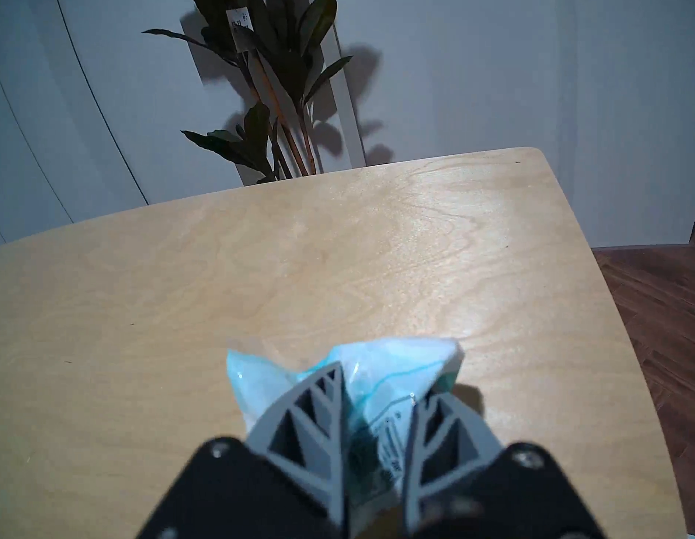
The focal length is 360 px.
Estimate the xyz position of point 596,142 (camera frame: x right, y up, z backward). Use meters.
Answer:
(0.822, 0.432, -1.079)

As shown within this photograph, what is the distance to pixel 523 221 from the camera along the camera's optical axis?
216 millimetres

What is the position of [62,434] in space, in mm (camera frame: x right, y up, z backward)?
(-155, -87, -172)

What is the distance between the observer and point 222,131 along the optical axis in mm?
1337

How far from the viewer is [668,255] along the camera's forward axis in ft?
3.721

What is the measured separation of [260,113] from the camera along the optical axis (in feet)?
3.327

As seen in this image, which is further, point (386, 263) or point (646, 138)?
point (646, 138)

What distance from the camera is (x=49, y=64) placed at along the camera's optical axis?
141.8 centimetres

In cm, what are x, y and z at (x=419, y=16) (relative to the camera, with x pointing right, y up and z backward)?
(24.2, 88.9, -117.8)

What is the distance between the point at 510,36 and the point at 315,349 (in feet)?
4.583

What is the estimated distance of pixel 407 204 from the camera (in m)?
0.274

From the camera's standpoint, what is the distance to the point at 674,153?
3.291 ft

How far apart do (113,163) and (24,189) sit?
0.511 metres

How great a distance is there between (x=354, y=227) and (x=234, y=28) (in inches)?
42.08

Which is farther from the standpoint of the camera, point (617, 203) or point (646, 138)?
point (617, 203)

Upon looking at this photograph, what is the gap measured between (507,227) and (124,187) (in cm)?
215.1

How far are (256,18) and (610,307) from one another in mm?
1251

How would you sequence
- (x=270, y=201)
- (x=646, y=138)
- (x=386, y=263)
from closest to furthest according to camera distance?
(x=386, y=263) < (x=270, y=201) < (x=646, y=138)

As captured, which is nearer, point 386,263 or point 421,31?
point 386,263

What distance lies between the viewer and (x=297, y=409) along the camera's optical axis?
0.292 feet

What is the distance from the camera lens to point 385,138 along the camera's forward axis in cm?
147.5

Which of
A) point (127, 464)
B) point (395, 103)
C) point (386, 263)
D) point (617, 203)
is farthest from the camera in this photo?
point (395, 103)

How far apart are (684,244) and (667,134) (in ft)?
1.521
